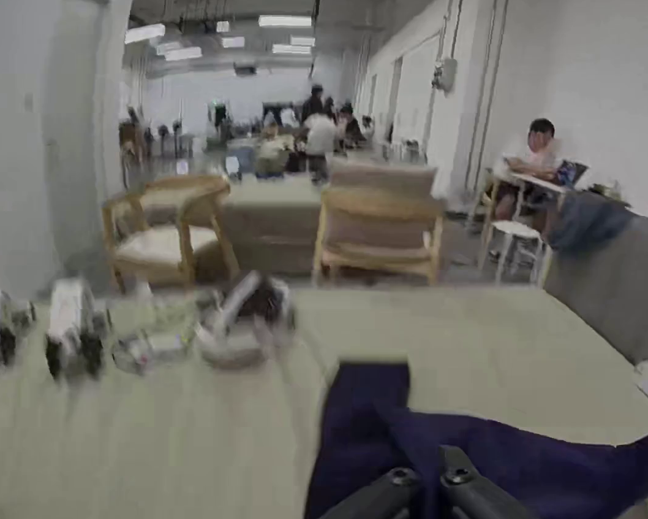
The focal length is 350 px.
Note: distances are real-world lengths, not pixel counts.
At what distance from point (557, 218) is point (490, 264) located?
5.650 ft

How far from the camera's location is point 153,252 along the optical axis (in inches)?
56.84

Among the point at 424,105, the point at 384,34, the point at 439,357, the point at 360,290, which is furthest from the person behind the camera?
the point at 384,34

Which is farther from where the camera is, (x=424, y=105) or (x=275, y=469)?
(x=424, y=105)

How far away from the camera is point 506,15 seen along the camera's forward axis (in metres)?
2.811

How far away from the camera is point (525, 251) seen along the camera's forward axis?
9.077 feet

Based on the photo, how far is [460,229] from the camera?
3.430 meters

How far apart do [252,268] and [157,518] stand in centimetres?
179.0

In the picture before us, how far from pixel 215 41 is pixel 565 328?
794.5cm

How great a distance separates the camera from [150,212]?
6.316ft

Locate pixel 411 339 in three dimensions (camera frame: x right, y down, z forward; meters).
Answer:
(0.205, 0.190, 0.796)

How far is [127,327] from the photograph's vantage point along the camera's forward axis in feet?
2.818

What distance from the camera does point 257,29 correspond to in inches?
249.05

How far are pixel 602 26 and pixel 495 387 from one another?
10.379 feet

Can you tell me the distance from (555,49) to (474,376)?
137.45 inches

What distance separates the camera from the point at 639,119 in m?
1.614

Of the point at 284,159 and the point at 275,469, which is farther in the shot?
the point at 284,159

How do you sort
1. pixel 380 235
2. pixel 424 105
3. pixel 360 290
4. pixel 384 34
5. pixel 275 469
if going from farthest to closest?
pixel 384 34, pixel 424 105, pixel 380 235, pixel 360 290, pixel 275 469

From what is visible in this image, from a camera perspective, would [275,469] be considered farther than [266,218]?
No

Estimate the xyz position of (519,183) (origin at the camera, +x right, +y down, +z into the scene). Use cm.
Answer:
(153.6, -67.4, 249.4)

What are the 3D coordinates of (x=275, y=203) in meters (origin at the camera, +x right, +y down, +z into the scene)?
(-0.283, -0.313, 1.989)

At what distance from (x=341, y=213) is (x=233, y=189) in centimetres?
128.4

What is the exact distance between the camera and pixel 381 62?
697.0 centimetres
